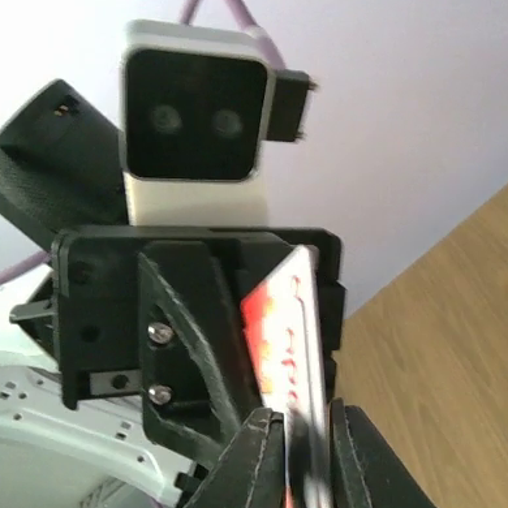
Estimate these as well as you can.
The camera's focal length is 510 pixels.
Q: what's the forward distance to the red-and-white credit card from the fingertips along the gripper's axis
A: 0.7 inches
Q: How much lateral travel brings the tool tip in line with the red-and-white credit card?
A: 0.2 inches left
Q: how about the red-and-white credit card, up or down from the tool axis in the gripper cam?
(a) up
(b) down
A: a
